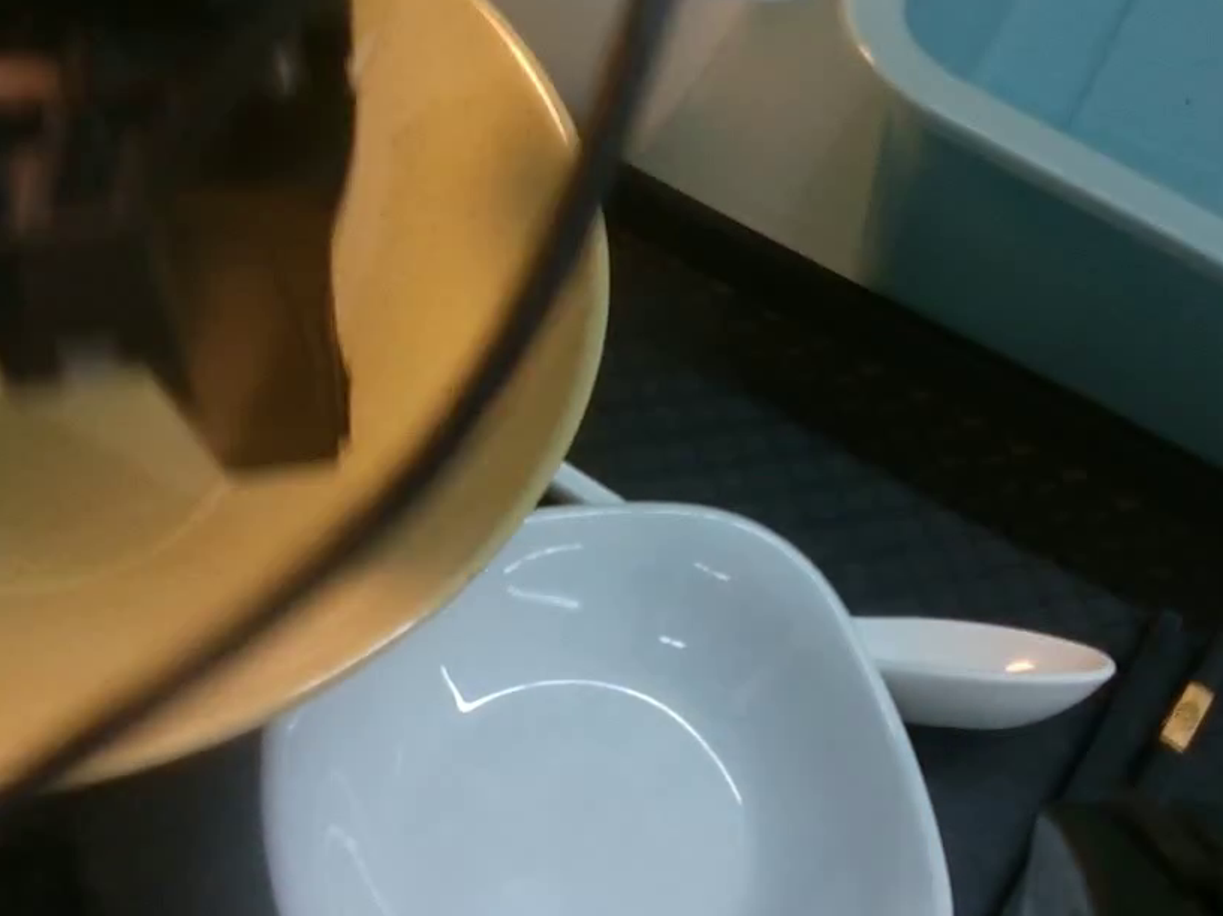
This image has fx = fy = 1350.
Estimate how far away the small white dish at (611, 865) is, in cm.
27.2
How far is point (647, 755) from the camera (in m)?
0.301
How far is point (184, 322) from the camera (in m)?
0.165
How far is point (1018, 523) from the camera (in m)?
0.363
